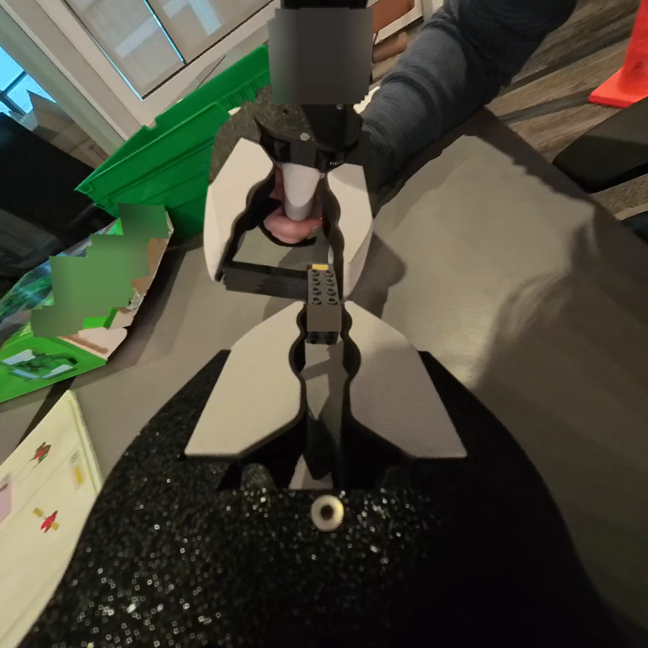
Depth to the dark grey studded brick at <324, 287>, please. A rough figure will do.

15 centimetres

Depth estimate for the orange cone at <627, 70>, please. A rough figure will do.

103 centimetres

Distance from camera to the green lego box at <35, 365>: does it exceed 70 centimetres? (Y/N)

N

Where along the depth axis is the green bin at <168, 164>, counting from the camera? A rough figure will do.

34 centimetres

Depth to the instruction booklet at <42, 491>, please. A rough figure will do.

26 centimetres

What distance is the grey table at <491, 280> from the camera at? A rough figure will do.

19 centimetres

